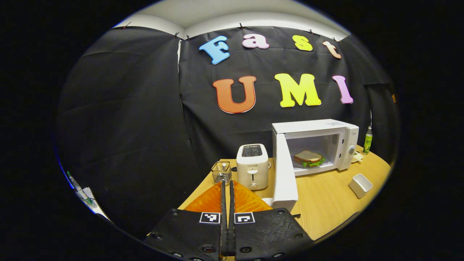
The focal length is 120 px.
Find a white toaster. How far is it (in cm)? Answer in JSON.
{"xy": [252, 166], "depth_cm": 37.8}
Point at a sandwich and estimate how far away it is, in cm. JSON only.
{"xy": [307, 157], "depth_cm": 43.4}
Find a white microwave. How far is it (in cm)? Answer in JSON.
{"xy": [315, 127], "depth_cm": 37.2}
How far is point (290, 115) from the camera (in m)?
0.71
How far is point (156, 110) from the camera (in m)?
0.60
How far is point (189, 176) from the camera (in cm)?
78.4
